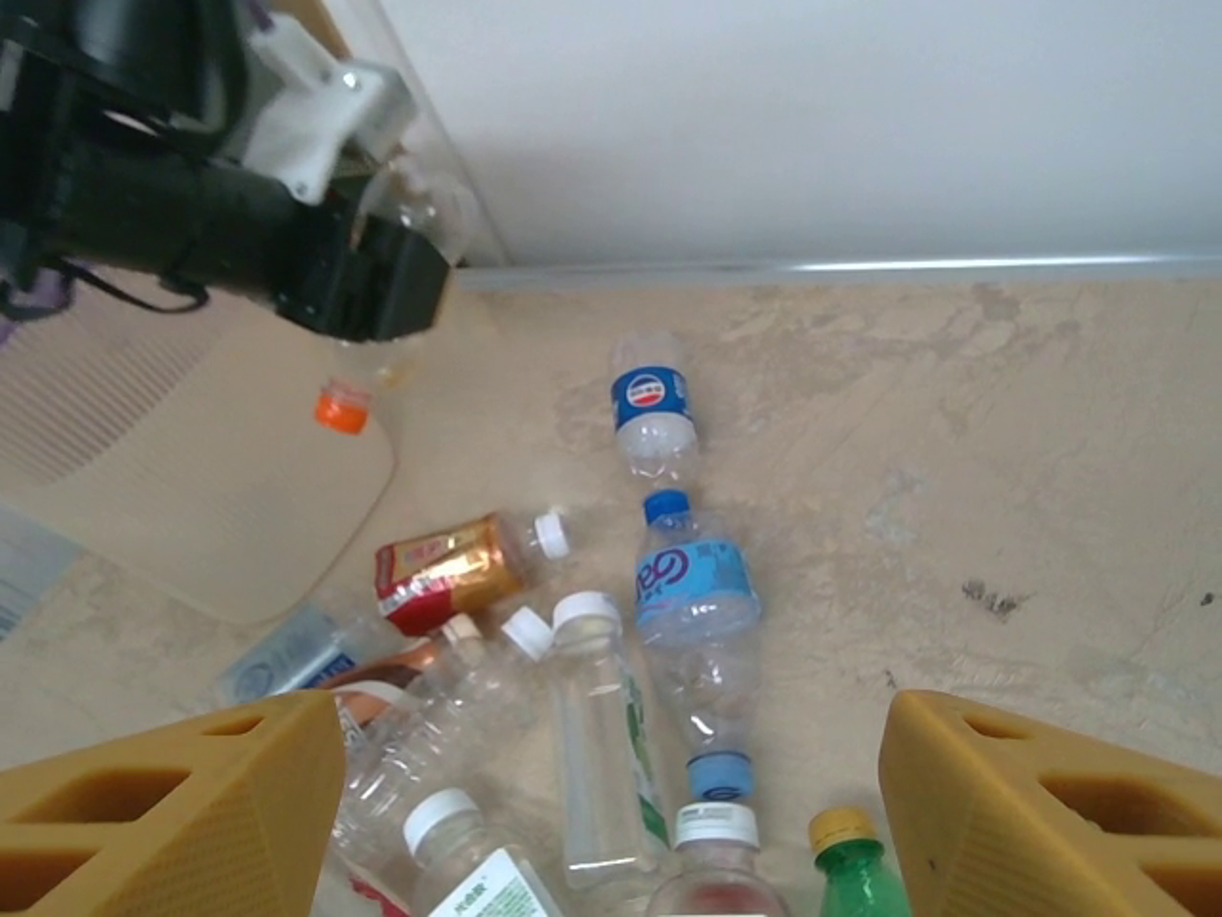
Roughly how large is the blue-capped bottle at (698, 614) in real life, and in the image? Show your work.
Physical size ≈ 16.5 cm
Endpoints: (698, 512), (698, 797)
Size in the image = 797 - 512 = 285 px
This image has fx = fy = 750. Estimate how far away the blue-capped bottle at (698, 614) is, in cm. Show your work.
Depth = focal length · physical size / size in the image = 750 · 16.5 / 285 = 43.4 cm
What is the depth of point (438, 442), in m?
0.656
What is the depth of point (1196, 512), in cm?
41.1
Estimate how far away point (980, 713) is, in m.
0.084
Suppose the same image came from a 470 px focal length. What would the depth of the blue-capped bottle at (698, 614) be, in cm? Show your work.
Depth = focal length · physical size / size in the image = 470 · 16.5 / 285 = 27.2 cm
